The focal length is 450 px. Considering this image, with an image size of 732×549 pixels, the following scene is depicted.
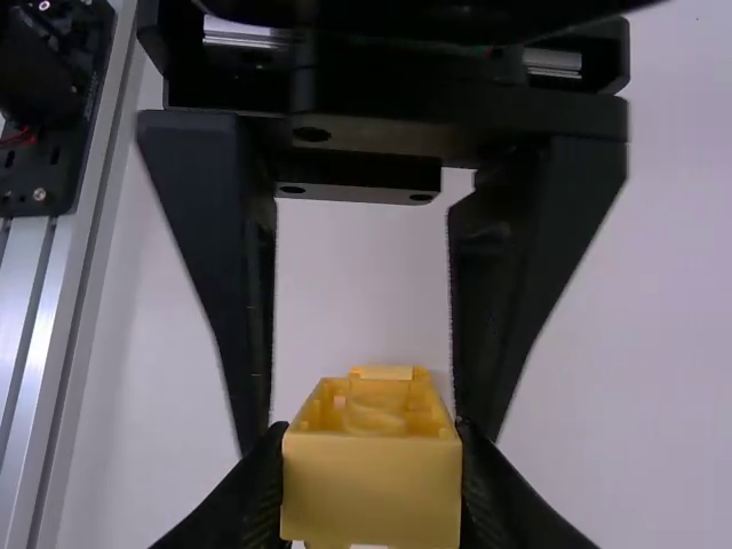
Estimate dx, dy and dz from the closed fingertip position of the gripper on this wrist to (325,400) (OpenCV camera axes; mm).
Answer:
(-10, -7, 9)

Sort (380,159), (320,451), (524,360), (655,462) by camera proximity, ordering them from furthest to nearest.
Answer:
1. (655,462)
2. (380,159)
3. (524,360)
4. (320,451)

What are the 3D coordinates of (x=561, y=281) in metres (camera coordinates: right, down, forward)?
(0.042, 0.000, 0.096)

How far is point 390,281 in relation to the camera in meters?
0.32

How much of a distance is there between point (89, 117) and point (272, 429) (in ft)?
1.24

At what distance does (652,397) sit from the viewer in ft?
0.92

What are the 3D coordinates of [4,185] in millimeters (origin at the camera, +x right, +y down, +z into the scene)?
(-276, -71, 337)

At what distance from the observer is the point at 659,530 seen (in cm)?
26.0

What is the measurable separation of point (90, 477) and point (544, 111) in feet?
1.22

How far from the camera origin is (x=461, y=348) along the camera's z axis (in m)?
0.12

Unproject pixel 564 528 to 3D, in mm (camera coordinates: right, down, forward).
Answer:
(24, 31, 55)

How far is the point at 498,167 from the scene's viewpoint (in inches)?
4.33

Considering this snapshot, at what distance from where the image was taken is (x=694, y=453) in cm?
26.8

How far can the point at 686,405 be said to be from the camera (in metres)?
0.28

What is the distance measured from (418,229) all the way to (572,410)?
0.16 metres

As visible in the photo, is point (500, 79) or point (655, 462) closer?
point (500, 79)

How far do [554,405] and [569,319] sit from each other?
2.26 inches

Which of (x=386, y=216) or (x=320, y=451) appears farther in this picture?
(x=386, y=216)

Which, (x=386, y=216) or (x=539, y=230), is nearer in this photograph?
(x=539, y=230)

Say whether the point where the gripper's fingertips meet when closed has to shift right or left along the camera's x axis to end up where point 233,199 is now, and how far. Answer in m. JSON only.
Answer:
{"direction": "left", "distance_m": 0.026}

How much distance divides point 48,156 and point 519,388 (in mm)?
385

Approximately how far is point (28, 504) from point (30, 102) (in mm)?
286

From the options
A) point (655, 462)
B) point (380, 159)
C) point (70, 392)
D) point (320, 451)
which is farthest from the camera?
point (70, 392)

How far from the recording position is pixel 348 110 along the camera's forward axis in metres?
0.08

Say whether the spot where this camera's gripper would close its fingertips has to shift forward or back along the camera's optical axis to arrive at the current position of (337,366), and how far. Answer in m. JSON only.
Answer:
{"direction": "forward", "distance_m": 0.219}

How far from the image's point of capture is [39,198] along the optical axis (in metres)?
0.33

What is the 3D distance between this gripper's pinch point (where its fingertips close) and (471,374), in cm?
3.4
